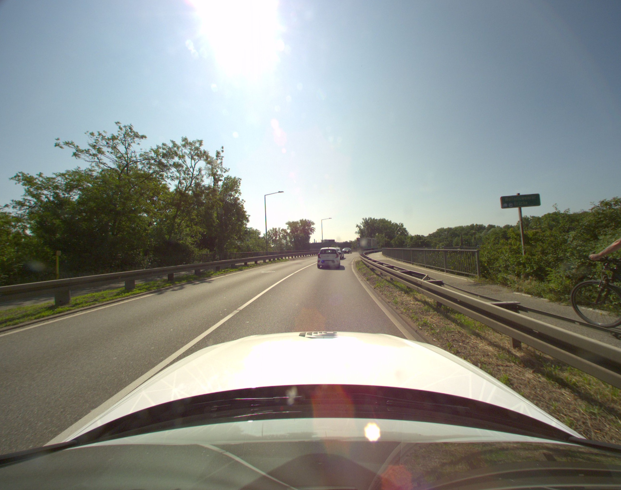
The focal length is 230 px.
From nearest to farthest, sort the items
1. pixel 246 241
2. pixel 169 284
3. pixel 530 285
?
pixel 530 285 → pixel 169 284 → pixel 246 241

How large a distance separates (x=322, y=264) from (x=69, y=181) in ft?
46.1

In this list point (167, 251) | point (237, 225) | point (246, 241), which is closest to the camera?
point (167, 251)

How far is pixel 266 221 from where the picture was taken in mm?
30591

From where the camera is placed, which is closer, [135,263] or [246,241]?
[135,263]

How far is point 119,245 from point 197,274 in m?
4.34

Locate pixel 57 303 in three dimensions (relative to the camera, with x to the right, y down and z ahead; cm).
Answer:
(-662, 151, 597)

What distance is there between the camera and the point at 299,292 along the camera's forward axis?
7.55 meters

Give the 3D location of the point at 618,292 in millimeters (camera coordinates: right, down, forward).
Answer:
(4314, 678, 3302)

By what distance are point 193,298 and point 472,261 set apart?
30.4 feet

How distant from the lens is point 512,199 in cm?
647

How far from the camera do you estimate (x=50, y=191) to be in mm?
11903

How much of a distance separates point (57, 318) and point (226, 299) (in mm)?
3436

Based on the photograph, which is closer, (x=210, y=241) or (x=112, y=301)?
(x=112, y=301)

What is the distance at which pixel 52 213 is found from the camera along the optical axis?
11751 mm

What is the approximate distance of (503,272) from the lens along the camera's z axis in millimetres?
6615

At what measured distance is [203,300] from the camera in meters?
6.68

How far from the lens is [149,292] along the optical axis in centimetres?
781

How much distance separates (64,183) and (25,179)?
1.70 m

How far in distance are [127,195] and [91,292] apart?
6986mm

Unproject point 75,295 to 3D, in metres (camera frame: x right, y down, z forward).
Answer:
(-6.85, 1.47, 6.66)

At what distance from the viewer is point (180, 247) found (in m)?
16.8

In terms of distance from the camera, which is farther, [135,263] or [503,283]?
[135,263]
